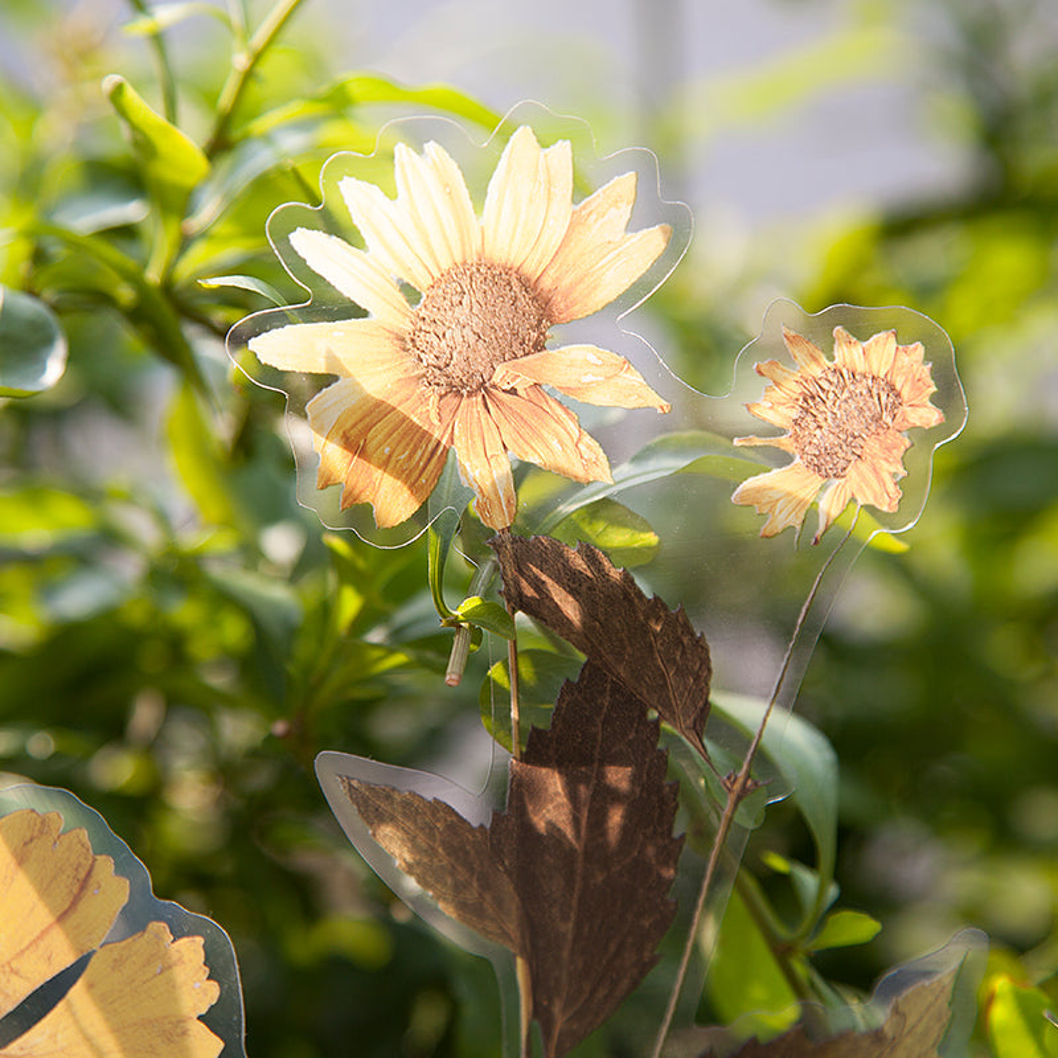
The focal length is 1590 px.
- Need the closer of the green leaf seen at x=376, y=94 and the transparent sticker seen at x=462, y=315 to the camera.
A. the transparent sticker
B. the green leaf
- A.
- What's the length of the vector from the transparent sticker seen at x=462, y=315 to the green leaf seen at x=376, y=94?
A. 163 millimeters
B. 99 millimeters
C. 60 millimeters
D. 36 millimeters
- C.
